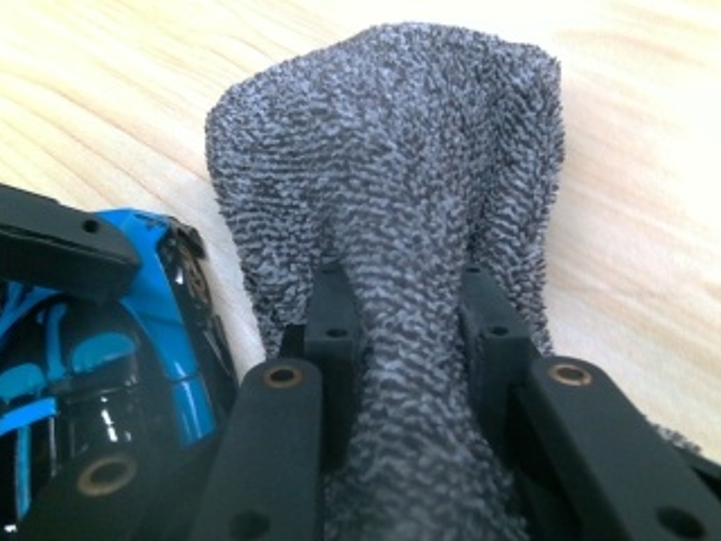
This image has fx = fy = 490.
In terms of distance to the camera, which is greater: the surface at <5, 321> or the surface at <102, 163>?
the surface at <102, 163>
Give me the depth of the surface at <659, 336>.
around 122 mm
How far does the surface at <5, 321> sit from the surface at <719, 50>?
around 223 mm
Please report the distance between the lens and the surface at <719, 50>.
around 160 mm
